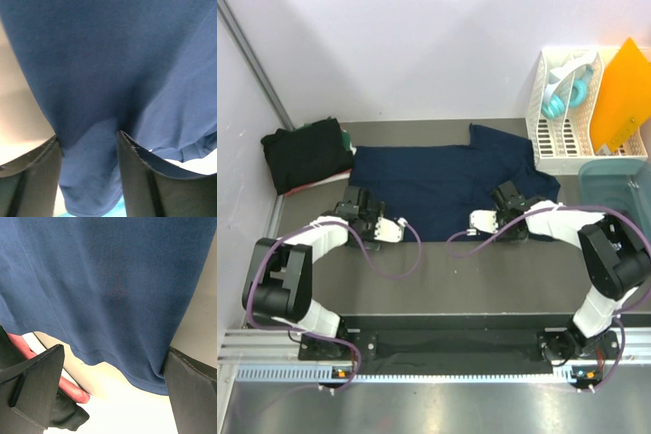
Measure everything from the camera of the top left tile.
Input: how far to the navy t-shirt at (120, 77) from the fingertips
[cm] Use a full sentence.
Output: From the end effector fingertips to the navy t-shirt at (120, 77) it is 5.8cm.
